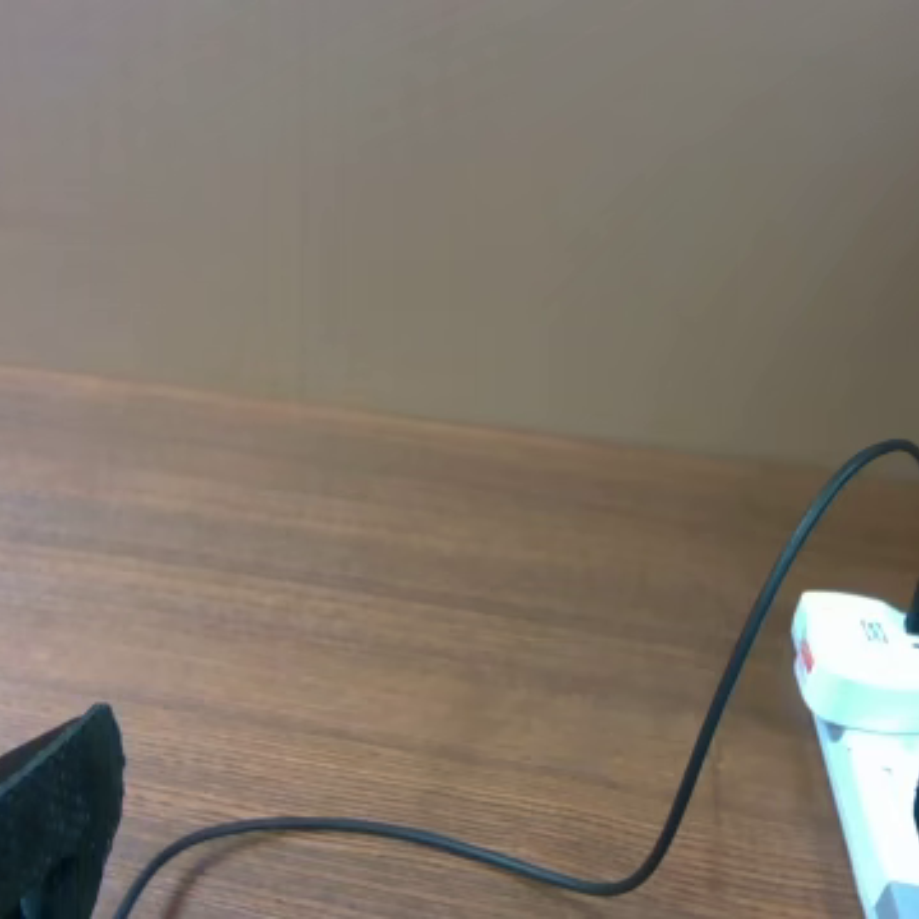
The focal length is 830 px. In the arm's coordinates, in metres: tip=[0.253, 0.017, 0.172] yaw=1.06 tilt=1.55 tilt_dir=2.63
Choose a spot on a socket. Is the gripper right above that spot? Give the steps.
Socket: pixel (884, 721)
Where the gripper would land: below the picture
Error right in the picture ≈ 0.158 m
Error up in the picture ≈ 0.183 m
Picture right, in the arm's axes = (cos(yaw), sin(yaw)) = (cos(1.06), sin(1.06)) = (0.489, 0.872)
Picture up, in the arm's axes = (-sin(yaw), cos(yaw)) = (-0.872, 0.489)
Move = error right · picture right + error up · picture up = 0.158 · (0.489, 0.872) + 0.183 · (-0.872, 0.489) = (-0.082, 0.227) m
New position = tip + move = (0.253, 0.017) + (-0.082, 0.227) = (0.171, 0.244) m
Distance to move = √((-0.082)² + 0.227²) = 0.241 m
Lined up (within 0.02 m)? 0.241 ≥ 0.02, so no
